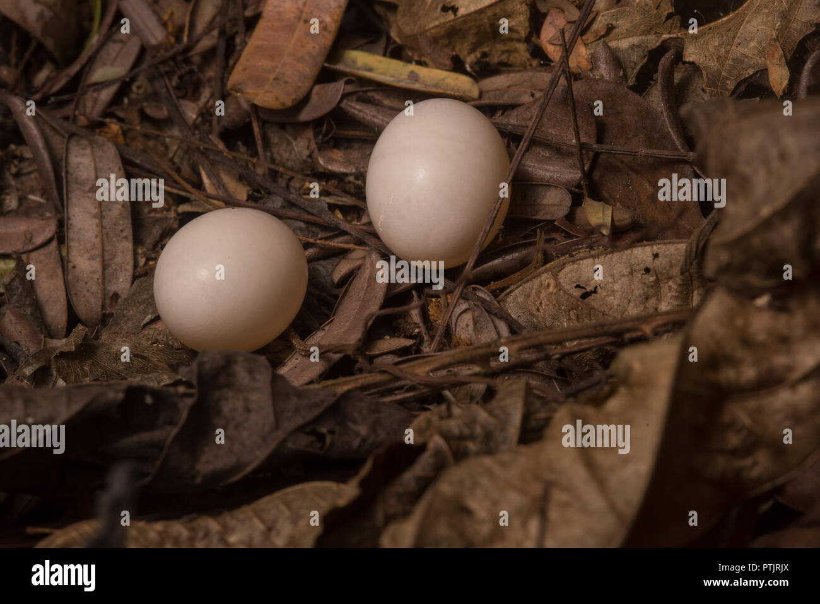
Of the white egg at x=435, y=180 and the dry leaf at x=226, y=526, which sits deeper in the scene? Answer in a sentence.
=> Of the white egg at x=435, y=180 and the dry leaf at x=226, y=526, the one with the larger depth is the white egg.
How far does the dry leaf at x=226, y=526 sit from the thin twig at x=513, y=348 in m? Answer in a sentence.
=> The thin twig at x=513, y=348 and the dry leaf at x=226, y=526 are 0.049 m apart.
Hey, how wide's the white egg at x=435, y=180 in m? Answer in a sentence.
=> A grasp on the white egg at x=435, y=180 requires a jaw opening of about 0.026 m.
